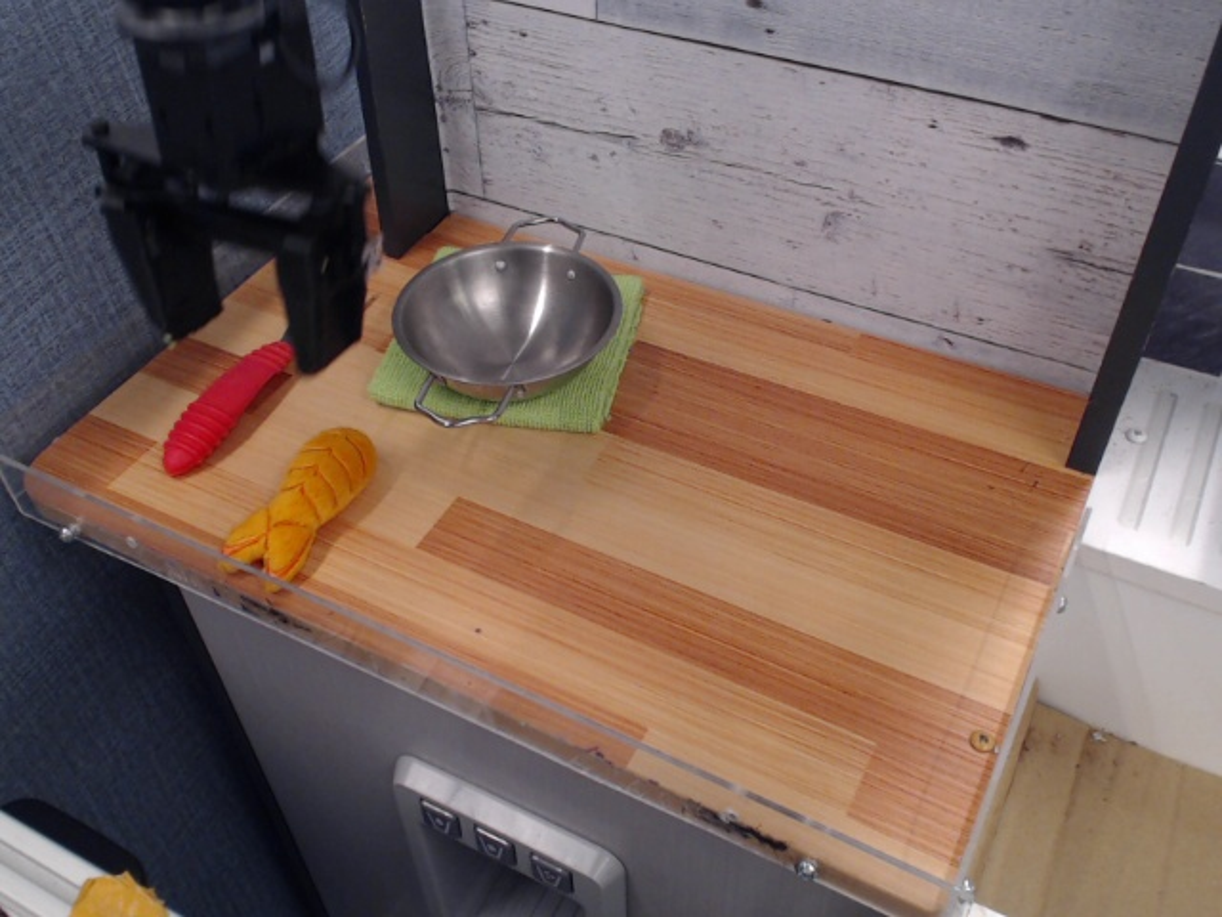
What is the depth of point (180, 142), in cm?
33.7
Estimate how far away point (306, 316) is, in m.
0.354
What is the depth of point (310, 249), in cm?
33.8
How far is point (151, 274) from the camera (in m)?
0.373
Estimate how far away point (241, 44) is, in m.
0.325
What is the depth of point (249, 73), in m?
0.331
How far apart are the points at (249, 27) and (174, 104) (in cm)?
3.3
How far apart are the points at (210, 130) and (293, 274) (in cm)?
4.5
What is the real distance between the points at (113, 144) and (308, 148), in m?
0.060
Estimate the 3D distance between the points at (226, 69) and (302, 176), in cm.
3.5
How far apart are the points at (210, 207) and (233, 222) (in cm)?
1.3
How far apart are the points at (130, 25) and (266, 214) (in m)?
0.068
